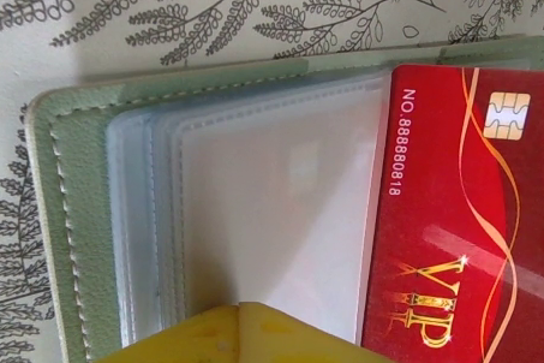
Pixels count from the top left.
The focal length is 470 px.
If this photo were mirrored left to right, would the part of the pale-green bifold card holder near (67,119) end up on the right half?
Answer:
yes
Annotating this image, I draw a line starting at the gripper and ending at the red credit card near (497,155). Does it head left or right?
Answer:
right
